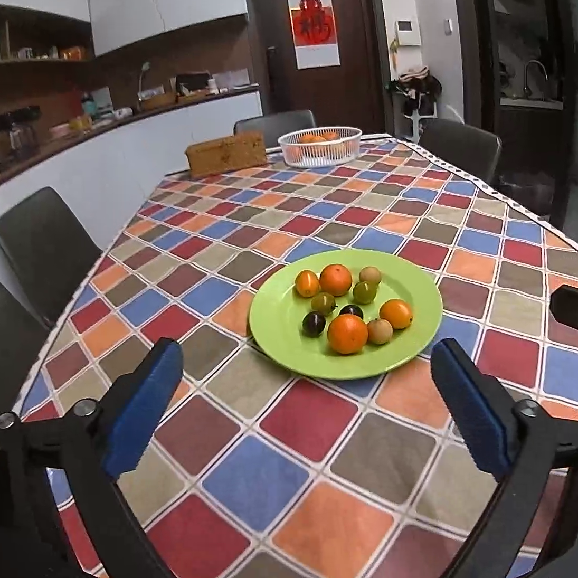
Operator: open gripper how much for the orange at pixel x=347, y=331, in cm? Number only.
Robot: 4.0
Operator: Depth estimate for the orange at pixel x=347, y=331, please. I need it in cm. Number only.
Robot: 30.0
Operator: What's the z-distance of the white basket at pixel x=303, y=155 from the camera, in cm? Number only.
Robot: 90.4
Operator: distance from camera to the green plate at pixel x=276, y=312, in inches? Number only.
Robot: 14.7
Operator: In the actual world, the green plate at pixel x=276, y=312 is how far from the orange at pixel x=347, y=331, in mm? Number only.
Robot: 103
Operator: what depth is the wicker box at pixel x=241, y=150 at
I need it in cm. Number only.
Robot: 97.4
